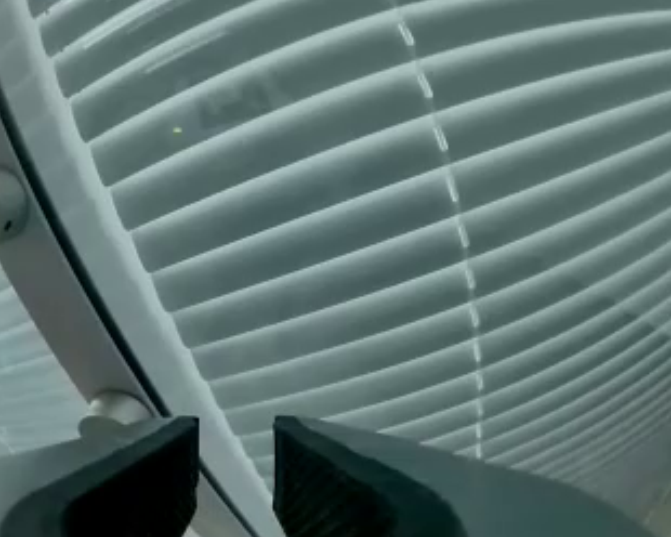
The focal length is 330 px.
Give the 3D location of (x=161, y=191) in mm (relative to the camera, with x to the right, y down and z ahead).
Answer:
(-80, -37, 134)

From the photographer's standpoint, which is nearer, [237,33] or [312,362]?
[237,33]

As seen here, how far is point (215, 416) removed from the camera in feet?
0.624

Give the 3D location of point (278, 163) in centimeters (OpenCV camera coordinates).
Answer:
(-2.4, -4.7, 14.0)

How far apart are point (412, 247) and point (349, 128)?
0.223ft

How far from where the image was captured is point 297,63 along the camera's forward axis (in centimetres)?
12.5

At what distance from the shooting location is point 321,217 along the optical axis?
6.13 inches

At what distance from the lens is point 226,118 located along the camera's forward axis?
0.127 meters

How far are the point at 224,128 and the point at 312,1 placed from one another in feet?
0.226

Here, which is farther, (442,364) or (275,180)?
(442,364)

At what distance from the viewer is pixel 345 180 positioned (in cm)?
15.0

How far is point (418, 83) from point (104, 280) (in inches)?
7.15

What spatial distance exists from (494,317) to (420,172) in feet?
0.339

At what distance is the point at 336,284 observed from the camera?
0.172 meters

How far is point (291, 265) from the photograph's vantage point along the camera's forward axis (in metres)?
0.163

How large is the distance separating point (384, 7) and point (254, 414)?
23.3cm

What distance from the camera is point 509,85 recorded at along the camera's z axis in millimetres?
148

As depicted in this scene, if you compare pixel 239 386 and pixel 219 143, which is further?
pixel 239 386

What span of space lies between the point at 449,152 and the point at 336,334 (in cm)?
11.0

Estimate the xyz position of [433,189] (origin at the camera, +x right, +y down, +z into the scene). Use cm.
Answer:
(4.9, -3.8, 16.2)

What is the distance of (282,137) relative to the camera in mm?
135
